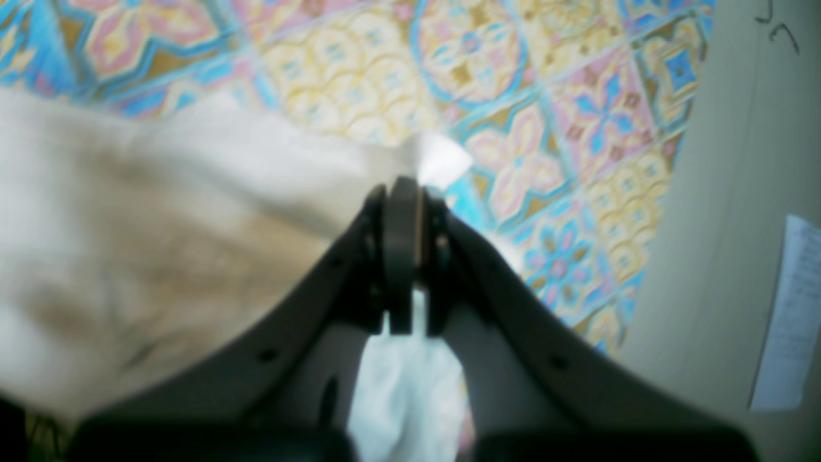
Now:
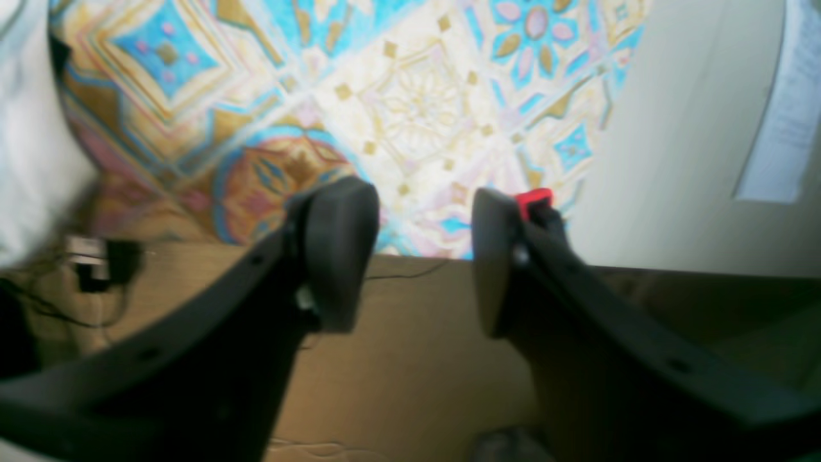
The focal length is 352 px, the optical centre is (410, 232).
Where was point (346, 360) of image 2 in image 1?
out of view
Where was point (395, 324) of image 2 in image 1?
out of view
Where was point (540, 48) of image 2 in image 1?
[559, 286]
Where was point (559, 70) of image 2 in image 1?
[575, 301]
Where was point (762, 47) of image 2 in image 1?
[749, 278]
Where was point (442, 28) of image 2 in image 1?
hidden
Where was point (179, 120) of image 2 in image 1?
hidden
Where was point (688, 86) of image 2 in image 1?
[689, 310]
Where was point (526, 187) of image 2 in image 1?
hidden
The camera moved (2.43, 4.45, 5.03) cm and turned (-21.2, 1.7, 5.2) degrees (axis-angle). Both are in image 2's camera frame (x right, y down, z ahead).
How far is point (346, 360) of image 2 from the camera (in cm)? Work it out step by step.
Match in image 1: out of view, so can't triangulate
Depth by eye ≈ 118.5 cm
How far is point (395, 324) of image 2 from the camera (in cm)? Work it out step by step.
Match in image 1: out of view, so can't triangulate
Depth by eye ≈ 119.9 cm
